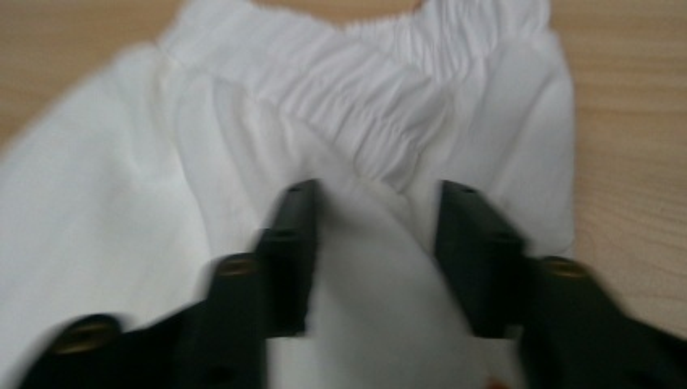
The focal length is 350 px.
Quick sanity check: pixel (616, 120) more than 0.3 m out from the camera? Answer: No.
